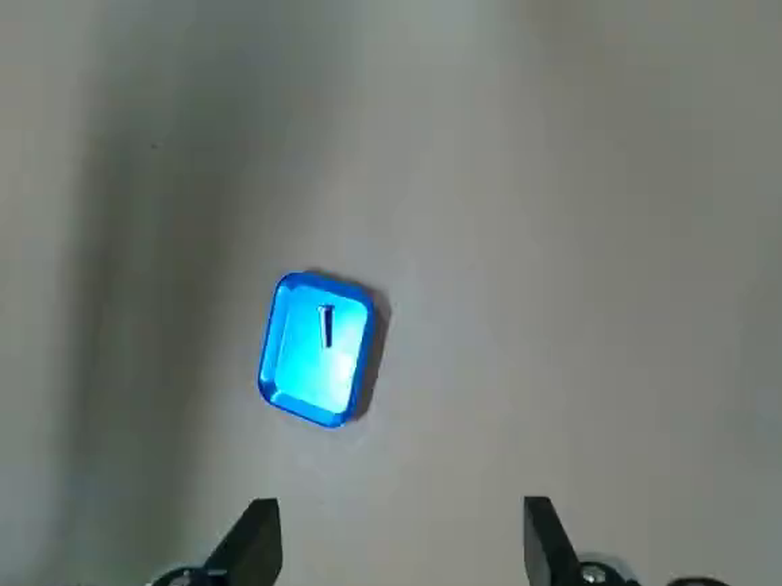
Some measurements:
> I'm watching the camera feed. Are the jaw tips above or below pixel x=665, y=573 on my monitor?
above
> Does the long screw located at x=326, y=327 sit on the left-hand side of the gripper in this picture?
yes
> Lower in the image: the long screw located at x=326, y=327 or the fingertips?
the fingertips
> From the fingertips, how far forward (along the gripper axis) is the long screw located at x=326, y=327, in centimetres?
24.5
